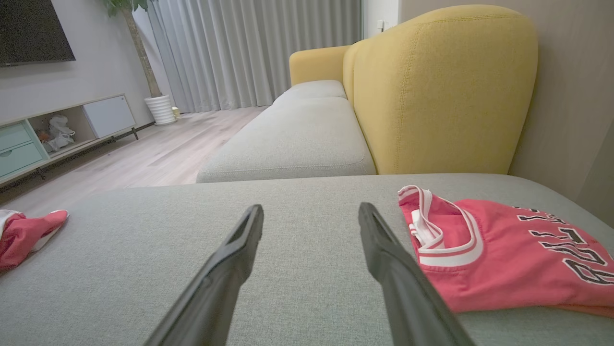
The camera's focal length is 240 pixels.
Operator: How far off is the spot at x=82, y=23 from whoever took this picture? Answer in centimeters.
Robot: About 248.8 centimeters from the camera.
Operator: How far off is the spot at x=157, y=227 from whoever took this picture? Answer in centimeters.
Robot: About 39.2 centimeters from the camera.
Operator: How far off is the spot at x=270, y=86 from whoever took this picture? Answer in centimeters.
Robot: About 382.1 centimeters from the camera.
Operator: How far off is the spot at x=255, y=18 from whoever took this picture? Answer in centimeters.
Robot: About 344.8 centimeters from the camera.
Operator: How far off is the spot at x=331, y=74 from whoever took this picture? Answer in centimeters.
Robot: About 279.2 centimeters from the camera.
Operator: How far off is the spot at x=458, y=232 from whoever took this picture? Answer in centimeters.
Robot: About 26.8 centimeters from the camera.
